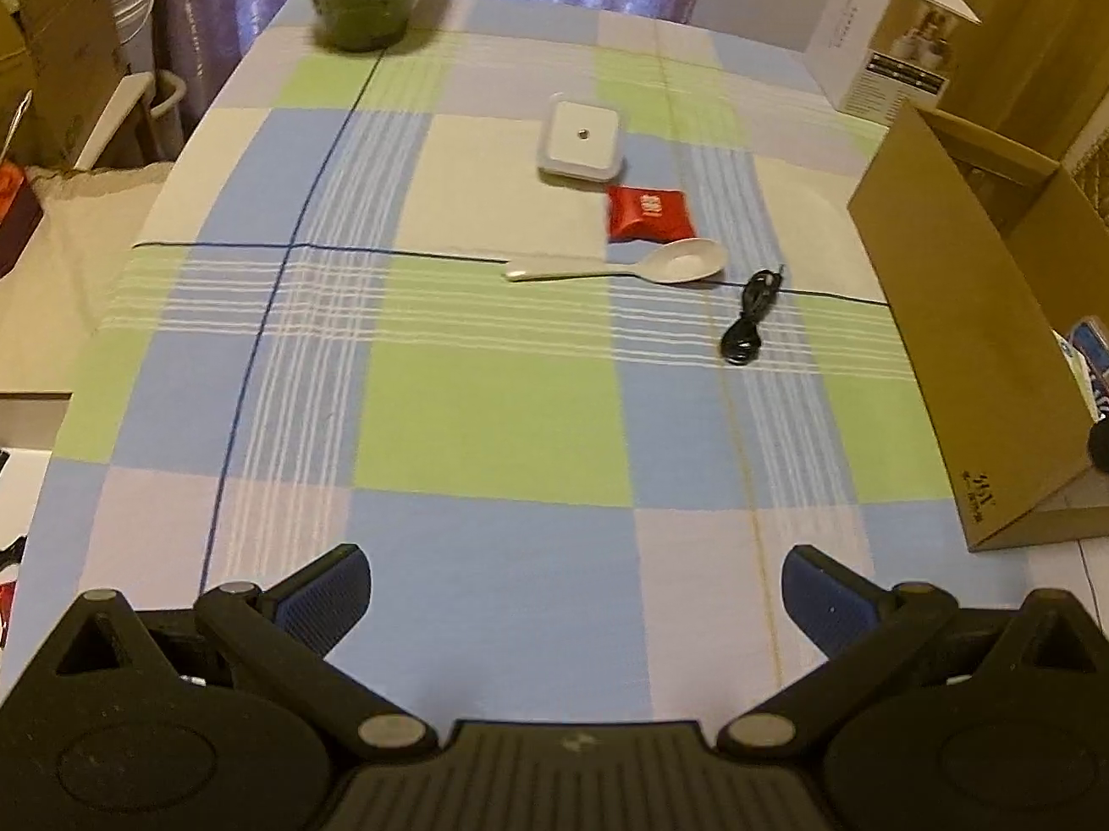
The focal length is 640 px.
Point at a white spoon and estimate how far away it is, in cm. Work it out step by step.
Position in the image: (681, 261)
Opposite edges: (526, 280), (727, 255)
Size in pixels = √((727 − 526)² + (280 − 255)²) = 203 px
True size ≈ 14.2 cm
Depth = focal length × true size ÷ size in pixels = 640 × 14.2 ÷ 203 = 44.8 cm
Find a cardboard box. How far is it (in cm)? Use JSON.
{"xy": [883, 43], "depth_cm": 55.9}
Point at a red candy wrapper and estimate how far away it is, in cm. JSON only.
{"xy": [638, 216], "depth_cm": 43.7}
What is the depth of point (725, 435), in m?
0.370
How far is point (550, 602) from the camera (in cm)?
29.7
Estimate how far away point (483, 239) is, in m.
0.422
